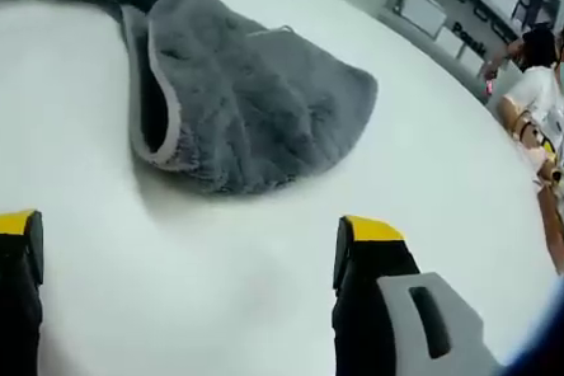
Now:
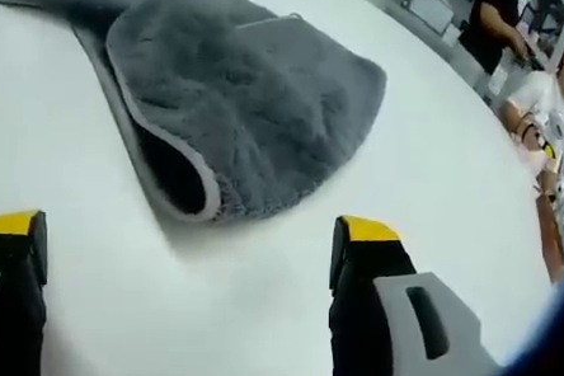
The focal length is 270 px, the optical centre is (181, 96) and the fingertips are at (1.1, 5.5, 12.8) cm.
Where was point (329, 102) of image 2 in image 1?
[318, 112]
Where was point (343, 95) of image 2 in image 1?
[333, 104]
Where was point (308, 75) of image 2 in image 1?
[298, 84]
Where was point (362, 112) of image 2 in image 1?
[353, 119]
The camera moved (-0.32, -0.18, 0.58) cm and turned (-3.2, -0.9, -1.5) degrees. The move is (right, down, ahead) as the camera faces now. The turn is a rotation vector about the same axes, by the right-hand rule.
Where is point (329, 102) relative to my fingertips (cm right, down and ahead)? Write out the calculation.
Same point in image 1: (318, 112)
Lens distortion: too large to triangulate
Estimated depth: about 22.8 cm
Right of the camera: about 14.1 cm
Down from the camera: about 0.5 cm
From the fingertips = (right, down, depth) - fingertips = (14.1, 0.5, 22.8) - (1.1, 5.5, 12.8) = (13.0, -5.0, 10.0) cm
Would the fingertips close on that exact spot? no
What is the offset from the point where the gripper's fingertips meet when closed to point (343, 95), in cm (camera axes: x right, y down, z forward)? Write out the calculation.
Same point in image 1: (333, 104)
Lens distortion: too large to triangulate
Estimated depth: about 24.3 cm
Right of the camera: about 16.8 cm
Down from the camera: about -0.1 cm
From the fingertips = (right, down, depth) - fingertips = (16.8, -0.1, 24.3) - (1.1, 5.5, 12.8) = (15.7, -5.6, 11.5) cm
Would the fingertips close on that exact spot? no
